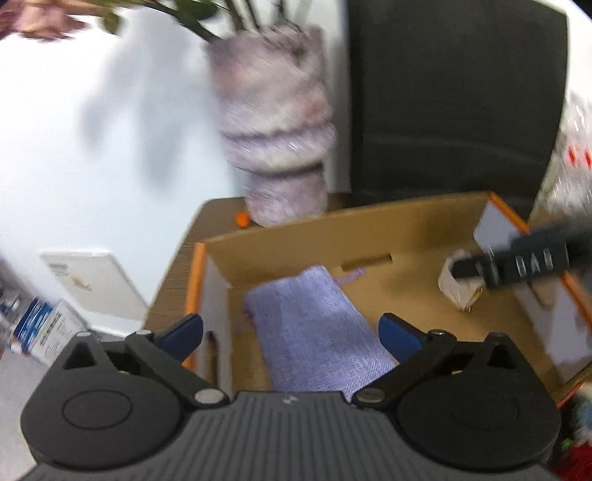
Let me know the depth of point (131,319).
1: 86.8cm
2: 172.5cm
3: 21.9cm
4: 43.6cm
1
Along the viewing direction, how far away is point (318,389)?
1: 86.7cm
2: 41.2cm
3: 9.3cm
4: 19.6cm
4
Between point (131,319) and point (168,381), what's the distance?
1: 100.6cm
2: 229.8cm
3: 152.0cm
1
